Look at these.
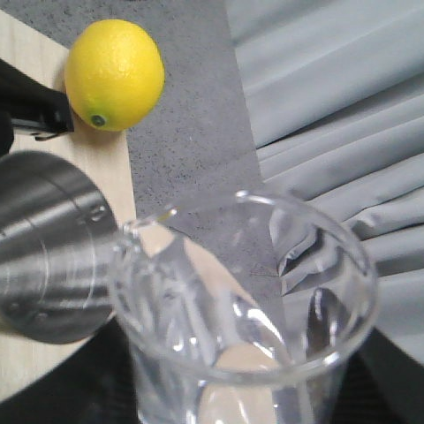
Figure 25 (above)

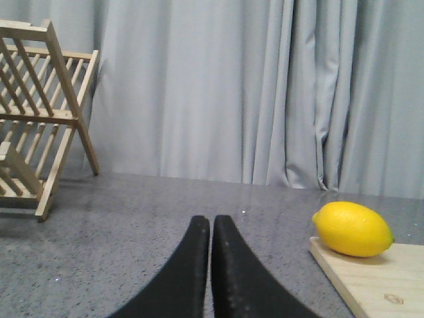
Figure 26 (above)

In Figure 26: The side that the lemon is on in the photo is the right.
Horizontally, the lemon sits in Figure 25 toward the left.
